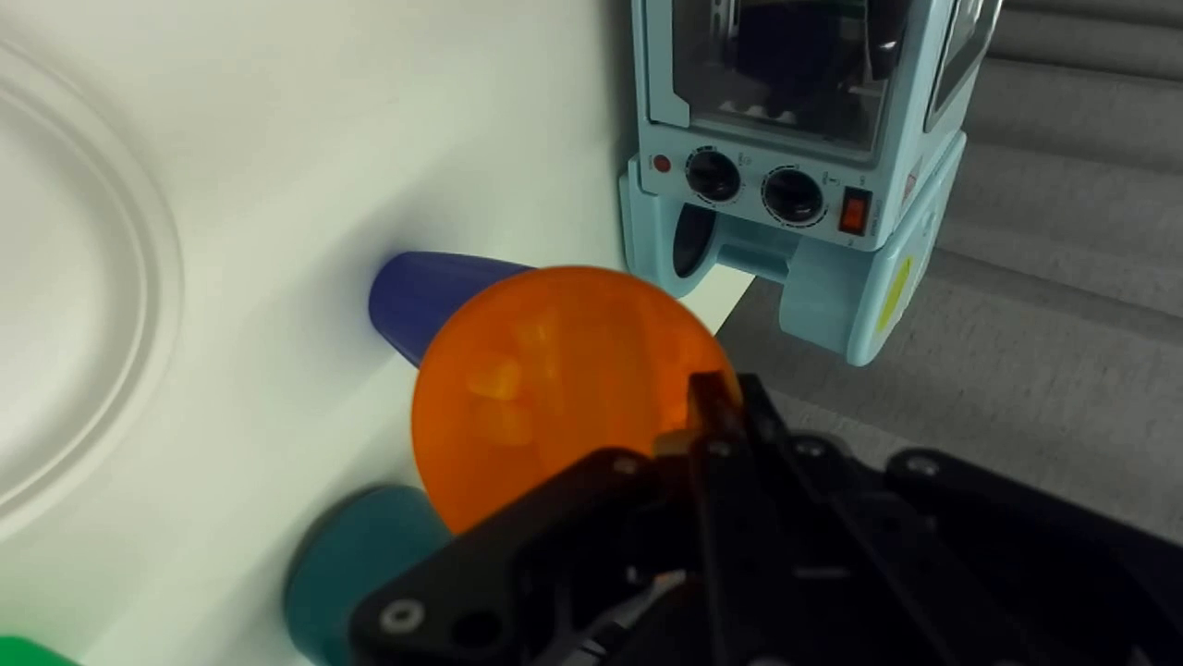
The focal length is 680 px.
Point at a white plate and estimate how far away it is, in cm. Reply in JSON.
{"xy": [66, 287], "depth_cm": 23.6}
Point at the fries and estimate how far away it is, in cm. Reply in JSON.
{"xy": [498, 384], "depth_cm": 17.7}
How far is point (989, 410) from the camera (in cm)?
101.5
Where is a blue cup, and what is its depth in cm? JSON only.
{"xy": [420, 296], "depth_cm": 33.1}
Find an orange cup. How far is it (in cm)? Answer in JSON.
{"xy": [573, 398], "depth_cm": 17.6}
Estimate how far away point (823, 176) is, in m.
0.41
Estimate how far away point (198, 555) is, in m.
0.33
